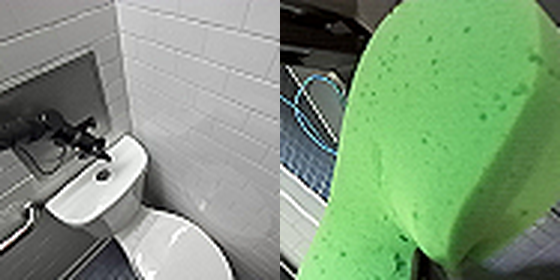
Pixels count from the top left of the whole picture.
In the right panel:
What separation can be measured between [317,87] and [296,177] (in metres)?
0.805

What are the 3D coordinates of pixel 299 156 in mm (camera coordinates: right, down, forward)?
(-557, 76, 1143)

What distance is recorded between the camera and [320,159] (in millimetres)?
1088

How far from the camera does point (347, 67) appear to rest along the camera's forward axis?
17.52 inches

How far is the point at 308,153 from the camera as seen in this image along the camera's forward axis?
43.59 inches

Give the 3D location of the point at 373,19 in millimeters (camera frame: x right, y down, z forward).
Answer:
(-63, -165, 351)

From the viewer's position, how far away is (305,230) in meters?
1.104

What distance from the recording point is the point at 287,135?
111.8 centimetres

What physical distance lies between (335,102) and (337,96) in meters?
0.019

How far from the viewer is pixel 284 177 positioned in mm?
1238

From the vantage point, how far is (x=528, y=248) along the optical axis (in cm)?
80.6

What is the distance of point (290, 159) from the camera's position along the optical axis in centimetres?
118.1

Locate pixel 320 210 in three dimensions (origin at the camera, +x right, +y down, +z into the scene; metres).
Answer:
(-0.474, 0.333, 1.185)

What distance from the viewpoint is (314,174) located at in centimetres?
114.8
